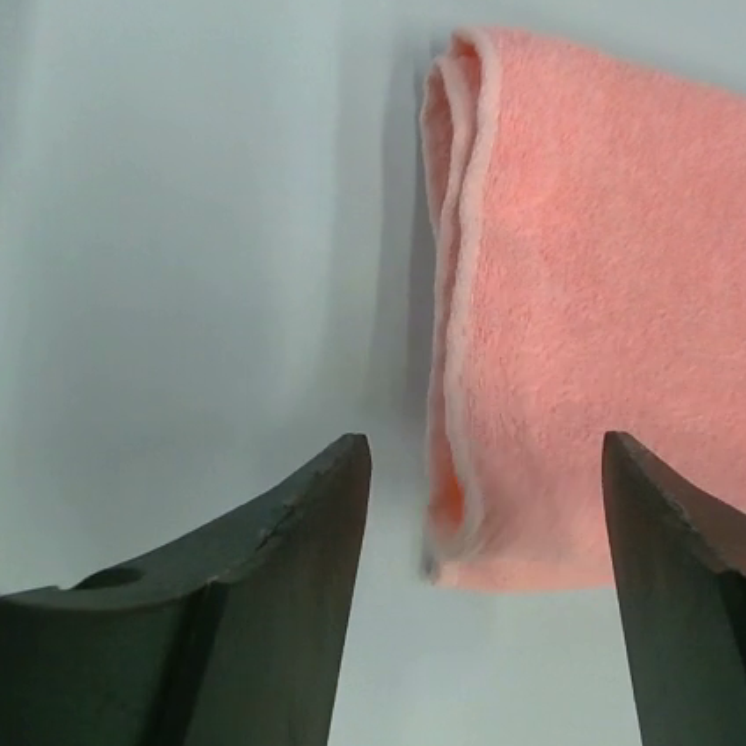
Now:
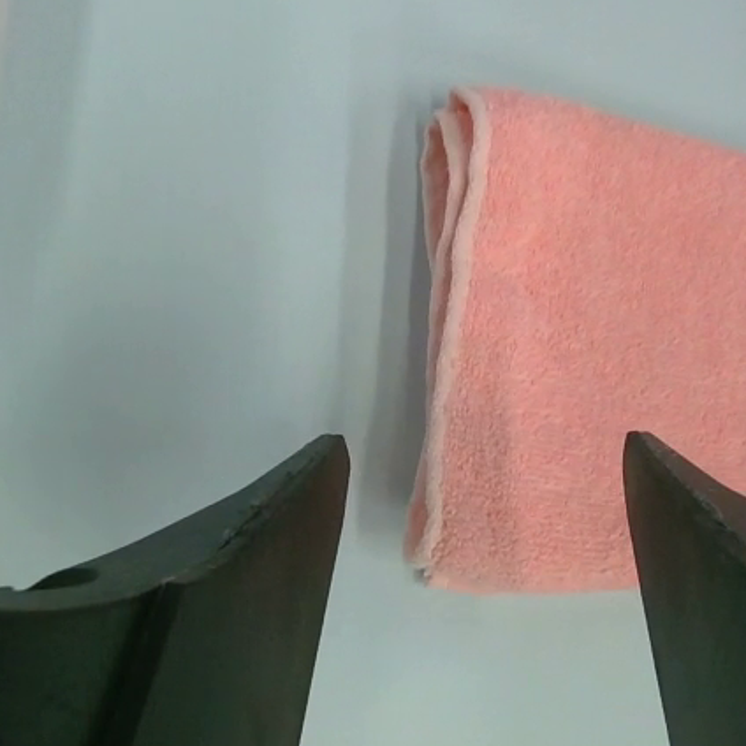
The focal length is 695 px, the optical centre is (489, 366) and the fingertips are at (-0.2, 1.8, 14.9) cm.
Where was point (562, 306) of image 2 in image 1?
[579, 273]
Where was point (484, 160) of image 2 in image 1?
[494, 104]
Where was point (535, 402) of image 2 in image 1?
[552, 378]
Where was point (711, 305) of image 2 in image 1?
[739, 272]
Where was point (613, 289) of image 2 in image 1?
[633, 255]
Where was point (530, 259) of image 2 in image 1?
[545, 220]
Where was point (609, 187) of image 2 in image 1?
[629, 142]
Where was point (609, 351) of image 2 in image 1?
[630, 323]
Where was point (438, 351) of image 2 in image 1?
[448, 318]
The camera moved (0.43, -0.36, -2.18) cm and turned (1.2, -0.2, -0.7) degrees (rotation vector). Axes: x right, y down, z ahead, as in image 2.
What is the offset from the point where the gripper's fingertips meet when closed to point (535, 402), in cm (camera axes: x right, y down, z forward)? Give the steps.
Same point in image 1: (552, 378)
Lens distortion: small
Without the rotation = (552, 378) rotated by (-1.2, 0.2, 0.7) degrees = (554, 393)
Parallax in x = 554 − 535 = 19 px
Pixels from centre = 554 − 489 = 65 px
Depth = (focal length × move right − pixels from centre × move ahead) / parallax = (695 × 0.43 − 65 × (-2.18)) / 19 = (298.85 − (-141.7)) / 19 = 440.55 / 19 = 23.2 cm
Right of the camera = (x − centre x) × depth / focal length = (535 − 489) × 23.2 / 695 = 1.5 cm
Down from the camera = (y − centre y) × depth / focal length = (402 − 366) × 23.2 / 695 = 1.2 cm
From the fingertips = (right, down, depth) − fingertips = (1.5, 1.2, 23.2) − (-0.2, 1.8, 14.9) = (1.7, -0.6, 8.3) cm
Between the fingers? no
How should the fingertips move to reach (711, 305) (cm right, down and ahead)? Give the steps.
Same point in image 1: (739, 272)
Lens distortion: small
Without the rotation = (739, 272) rotated by (-1.2, 0.2, 0.7) degrees = (742, 290)
Parallax in x = 742 − 711 = 31 px
Pixels from centre = 742 − 489 = 253 px
Depth = (focal length × move right − pixels from centre × move ahead) / parallax = (695 × 0.43 − 253 × (-2.18)) / 31 = (298.85 − (-551.54)) / 31 = 850.39 / 31 = 27.4 cm
Right of the camera = (x − centre x) × depth / focal length = (711 − 489) × 27.4 / 695 = 8.8 cm
Down from the camera = (y − centre y) × depth / focal length = (305 − 366) × 27.4 / 695 = -2.4 cm
From the fingertips = (right, down, depth) − fingertips = (8.8, -2.4, 27.4) − (-0.2, 1.8, 14.9) = (9.0, -4.2, 12.5) cm
Between the fingers? no
